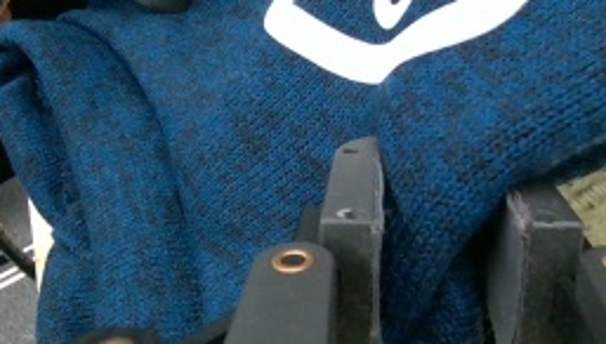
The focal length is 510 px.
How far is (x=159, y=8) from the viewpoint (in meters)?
0.185

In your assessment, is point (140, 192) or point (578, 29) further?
point (140, 192)

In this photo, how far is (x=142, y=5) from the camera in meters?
0.195

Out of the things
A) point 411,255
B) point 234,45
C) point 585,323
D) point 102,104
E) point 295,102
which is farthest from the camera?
point 102,104

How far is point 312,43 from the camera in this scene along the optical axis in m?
0.114

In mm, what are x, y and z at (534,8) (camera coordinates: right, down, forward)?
(36, -26, 75)

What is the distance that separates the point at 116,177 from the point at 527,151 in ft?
0.438

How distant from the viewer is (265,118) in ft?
0.384

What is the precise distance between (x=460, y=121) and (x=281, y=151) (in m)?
0.046

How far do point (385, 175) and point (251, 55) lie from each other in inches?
3.17

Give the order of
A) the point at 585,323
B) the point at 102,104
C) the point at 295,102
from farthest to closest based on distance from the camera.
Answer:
the point at 102,104 → the point at 295,102 → the point at 585,323

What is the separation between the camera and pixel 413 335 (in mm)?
86

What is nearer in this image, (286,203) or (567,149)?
(567,149)

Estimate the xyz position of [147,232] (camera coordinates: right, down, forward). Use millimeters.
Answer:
(-44, 17, 158)

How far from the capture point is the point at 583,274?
0.059m

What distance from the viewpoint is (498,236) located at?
2.96 inches

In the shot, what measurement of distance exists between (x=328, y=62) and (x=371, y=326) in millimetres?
58

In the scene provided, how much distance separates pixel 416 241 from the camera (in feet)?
0.261

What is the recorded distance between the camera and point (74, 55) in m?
0.189

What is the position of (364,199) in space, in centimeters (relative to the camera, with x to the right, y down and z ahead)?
(0.9, 0.4, 7.1)

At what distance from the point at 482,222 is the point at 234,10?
120 millimetres

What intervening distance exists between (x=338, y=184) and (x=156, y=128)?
0.378ft

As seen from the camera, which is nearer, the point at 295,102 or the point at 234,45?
the point at 295,102
